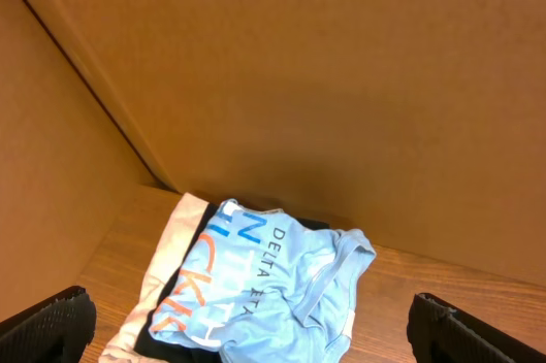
Left or right: where is the black garment seen at x=180, y=355 relative to the jaws? Tell me briefly.
Answer:
I'm going with left.
How far away from the viewer does the light blue T-shirt seen at x=257, y=305 sit in millimetres? Tell me briefly.
Answer:
The camera is 378 millimeters from the light blue T-shirt seen at x=257, y=305.
Before approaching the light blue T-shirt seen at x=257, y=305, how far must I move horizontally and vertically to be lined up in millimetres? Tell me briefly.
Answer:
It needs 8 millimeters to the right and 215 millimeters down.
In the gripper's camera frame: up or down to point at the black garment seen at x=180, y=355? Tell me briefly.
Answer:
Down in the wrist-cam view.
